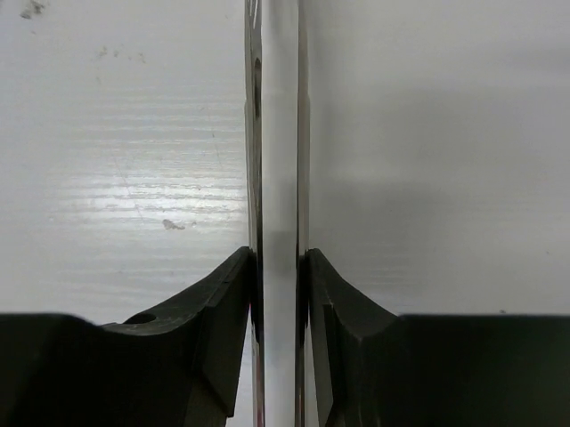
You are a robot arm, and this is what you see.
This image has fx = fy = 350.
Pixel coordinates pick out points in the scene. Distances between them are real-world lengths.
The spot at (408, 351) and the spot at (262, 173) are 5.3 inches apart.
From the lens, the spot at (545, 57) is about 6.1 inches away.
The camera is separated from the spot at (262, 173) by 6.4 inches.
The depth at the spot at (408, 351) is 1.3 inches.
The spot at (521, 96) lies at roughly 6.1 inches from the camera.
The segment joining the spot at (159, 68) and the spot at (521, 96) has a length of 6.5 inches.
